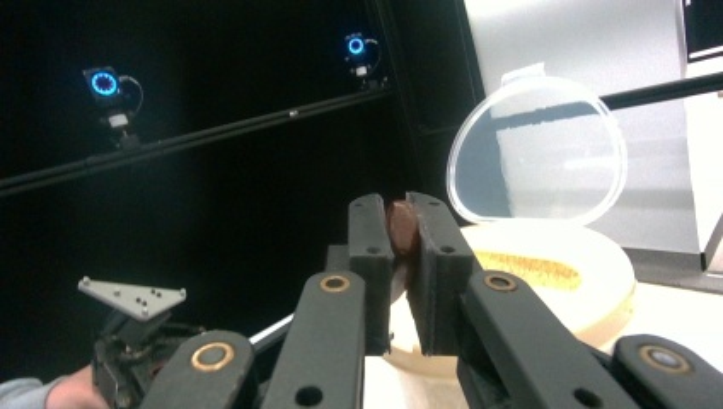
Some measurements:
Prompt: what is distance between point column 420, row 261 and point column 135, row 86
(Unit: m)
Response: About 1.21 m apart.

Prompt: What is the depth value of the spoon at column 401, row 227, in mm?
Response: 97 mm, roughly.

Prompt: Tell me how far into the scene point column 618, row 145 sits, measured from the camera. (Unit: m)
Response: I'd estimate 0.26 m.

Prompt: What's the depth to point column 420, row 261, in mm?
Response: I'd estimate 88 mm.

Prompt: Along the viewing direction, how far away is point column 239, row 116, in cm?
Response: Around 122 cm.

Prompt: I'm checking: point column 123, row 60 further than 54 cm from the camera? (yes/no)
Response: yes

